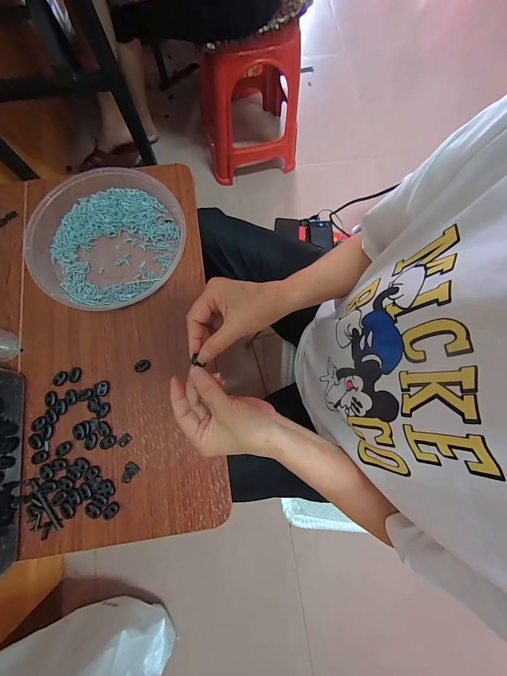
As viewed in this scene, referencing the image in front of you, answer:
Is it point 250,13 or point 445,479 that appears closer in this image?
point 445,479

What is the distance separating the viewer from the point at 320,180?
116.2 centimetres

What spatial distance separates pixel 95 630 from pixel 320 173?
161.4 cm

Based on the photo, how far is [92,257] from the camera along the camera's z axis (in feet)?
1.384

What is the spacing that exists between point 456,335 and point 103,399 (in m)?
0.418

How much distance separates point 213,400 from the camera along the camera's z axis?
271mm

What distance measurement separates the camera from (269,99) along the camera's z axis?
1064 millimetres

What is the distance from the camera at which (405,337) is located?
0.733 feet

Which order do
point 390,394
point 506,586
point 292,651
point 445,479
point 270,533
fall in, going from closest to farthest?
1. point 506,586
2. point 445,479
3. point 390,394
4. point 292,651
5. point 270,533

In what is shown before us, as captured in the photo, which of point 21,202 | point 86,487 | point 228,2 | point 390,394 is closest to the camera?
point 390,394

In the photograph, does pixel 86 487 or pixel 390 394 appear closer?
pixel 390 394

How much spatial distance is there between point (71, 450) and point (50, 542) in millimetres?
111

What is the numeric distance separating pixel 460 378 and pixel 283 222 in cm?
74.4

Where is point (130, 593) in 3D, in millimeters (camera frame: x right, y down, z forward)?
(-373, 772, 791)

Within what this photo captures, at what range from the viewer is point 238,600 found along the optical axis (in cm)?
95.4

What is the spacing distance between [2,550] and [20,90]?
83.1 centimetres

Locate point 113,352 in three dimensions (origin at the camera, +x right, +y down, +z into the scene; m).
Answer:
(-0.209, 0.022, 0.392)

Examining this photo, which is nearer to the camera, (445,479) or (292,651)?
(445,479)

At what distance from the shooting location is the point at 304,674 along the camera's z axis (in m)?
0.819

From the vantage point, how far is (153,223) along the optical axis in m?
0.433

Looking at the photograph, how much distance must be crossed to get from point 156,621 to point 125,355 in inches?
30.14

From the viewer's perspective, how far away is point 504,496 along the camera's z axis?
0.162m

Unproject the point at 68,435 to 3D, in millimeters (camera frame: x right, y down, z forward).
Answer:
(-257, 135, 364)
